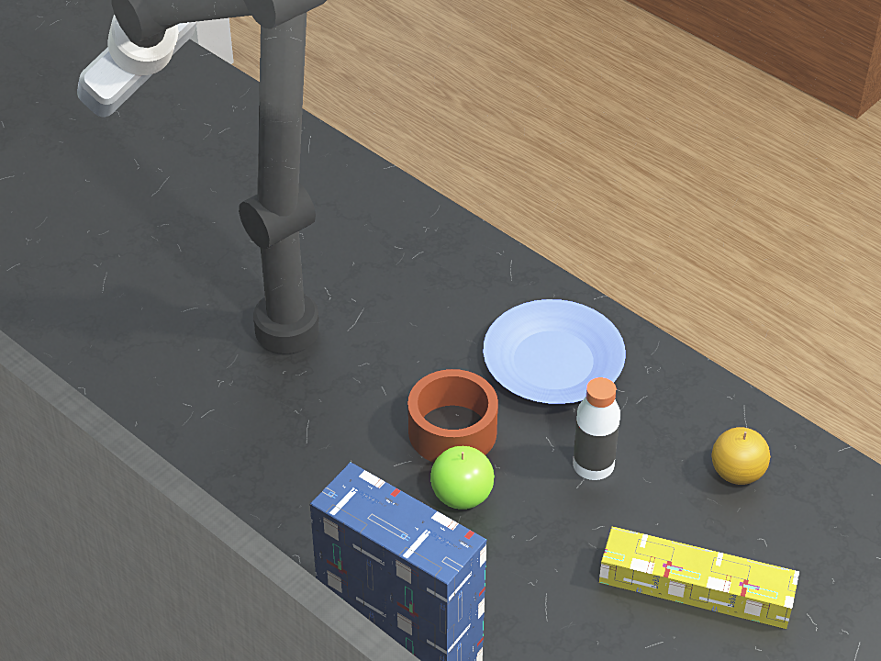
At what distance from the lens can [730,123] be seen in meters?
3.267

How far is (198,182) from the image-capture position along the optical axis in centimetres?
220.6

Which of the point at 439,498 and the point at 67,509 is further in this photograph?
the point at 439,498

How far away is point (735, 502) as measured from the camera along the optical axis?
6.107 ft

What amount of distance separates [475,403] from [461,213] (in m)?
0.322

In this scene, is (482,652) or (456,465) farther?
(456,465)

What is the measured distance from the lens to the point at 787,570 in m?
1.756

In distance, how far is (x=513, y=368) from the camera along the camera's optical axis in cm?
198.4

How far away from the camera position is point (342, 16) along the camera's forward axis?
3.490m

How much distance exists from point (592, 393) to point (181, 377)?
47.9 cm

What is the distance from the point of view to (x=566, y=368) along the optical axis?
6.517 ft

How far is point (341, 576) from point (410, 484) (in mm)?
257

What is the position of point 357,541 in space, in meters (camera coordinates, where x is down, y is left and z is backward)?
(0.188, 0.074, -1.576)

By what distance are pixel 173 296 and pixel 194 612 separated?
87.4 cm

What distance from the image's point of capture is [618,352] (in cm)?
198.5

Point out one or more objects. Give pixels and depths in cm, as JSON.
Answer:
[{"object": "bottle", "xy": [596, 431], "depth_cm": 182.4}, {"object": "box", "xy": [401, 565], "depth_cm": 155.5}]

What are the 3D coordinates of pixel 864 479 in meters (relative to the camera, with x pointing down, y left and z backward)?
(0.159, -0.451, -1.883)

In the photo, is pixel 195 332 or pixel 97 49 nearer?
pixel 195 332
